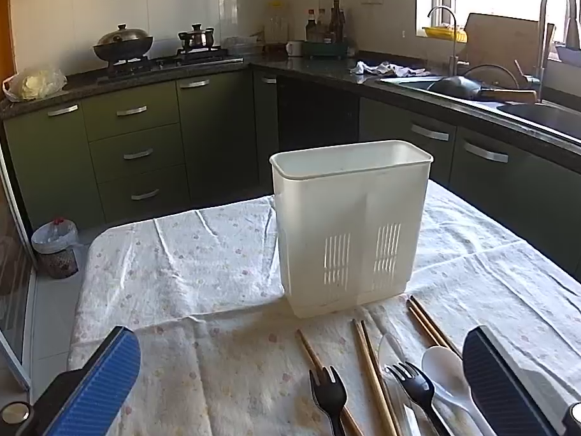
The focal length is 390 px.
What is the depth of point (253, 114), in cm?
205.0
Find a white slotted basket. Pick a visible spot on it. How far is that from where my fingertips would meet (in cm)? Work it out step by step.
Where the fingertips would meet: at (299, 325), depth ≈ 13.1 cm
White slotted basket: at (348, 203), depth ≈ 34.1 cm
Ahead = object depth − fingertip depth = 34.1 − 13.1 = 21.0 cm
Right of the fingertips ≈ 4.2 cm
Down from the fingertips ≈ -5.1 cm
Distance = √(ahead² + right² + down²) = √(21.0² + 4.2² + (-5.1)²) = 22.0 cm
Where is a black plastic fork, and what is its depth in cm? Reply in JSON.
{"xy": [327, 387], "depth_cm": 30.3}
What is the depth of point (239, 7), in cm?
224.6
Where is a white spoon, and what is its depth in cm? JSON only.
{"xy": [439, 361], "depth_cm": 33.3}
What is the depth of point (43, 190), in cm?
161.8
